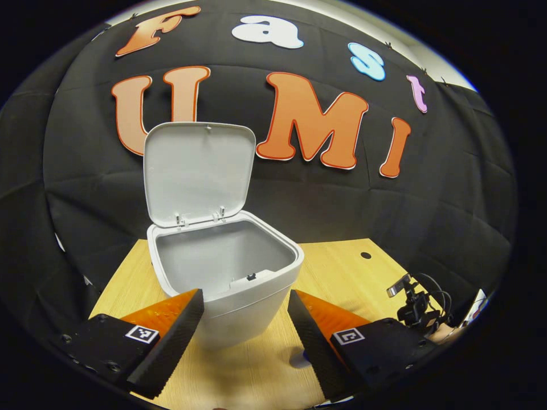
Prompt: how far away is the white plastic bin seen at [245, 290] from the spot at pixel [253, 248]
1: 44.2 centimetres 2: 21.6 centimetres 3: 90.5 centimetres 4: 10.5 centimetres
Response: 2: 21.6 centimetres

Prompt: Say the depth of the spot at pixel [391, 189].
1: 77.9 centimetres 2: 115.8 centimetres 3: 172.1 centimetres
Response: 1: 77.9 centimetres

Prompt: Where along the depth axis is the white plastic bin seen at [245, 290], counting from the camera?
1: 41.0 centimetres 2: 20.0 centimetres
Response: 2: 20.0 centimetres

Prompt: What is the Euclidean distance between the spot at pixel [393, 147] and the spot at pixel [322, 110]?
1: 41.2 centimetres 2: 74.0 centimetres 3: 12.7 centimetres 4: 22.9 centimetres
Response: 1: 41.2 centimetres

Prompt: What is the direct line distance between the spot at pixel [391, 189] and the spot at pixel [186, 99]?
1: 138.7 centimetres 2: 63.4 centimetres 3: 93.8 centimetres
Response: 3: 93.8 centimetres

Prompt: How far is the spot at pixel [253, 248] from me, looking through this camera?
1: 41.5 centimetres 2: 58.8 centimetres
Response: 1: 41.5 centimetres

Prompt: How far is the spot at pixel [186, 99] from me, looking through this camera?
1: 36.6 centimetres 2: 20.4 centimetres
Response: 1: 36.6 centimetres

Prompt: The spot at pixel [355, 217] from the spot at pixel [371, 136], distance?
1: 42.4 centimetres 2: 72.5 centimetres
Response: 1: 42.4 centimetres

